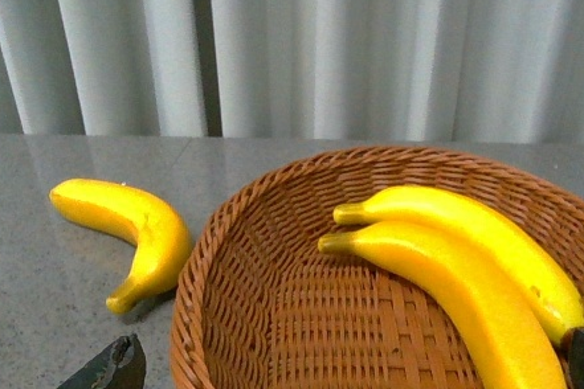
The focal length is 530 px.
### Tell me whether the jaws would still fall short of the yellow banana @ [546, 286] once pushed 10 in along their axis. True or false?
false

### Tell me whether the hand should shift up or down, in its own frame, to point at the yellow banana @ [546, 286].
down

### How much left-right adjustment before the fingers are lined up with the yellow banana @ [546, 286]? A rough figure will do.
5 in right

